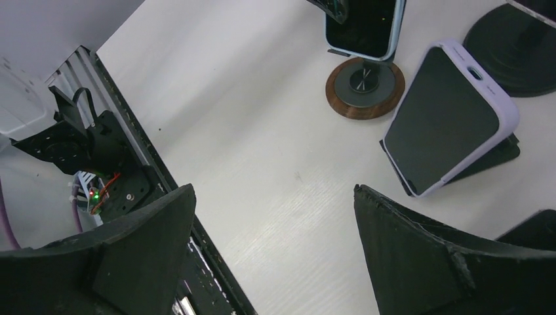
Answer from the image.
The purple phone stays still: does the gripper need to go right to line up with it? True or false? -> True.
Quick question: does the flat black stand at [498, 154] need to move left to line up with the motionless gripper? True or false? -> True.
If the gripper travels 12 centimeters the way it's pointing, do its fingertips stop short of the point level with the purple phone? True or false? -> False.
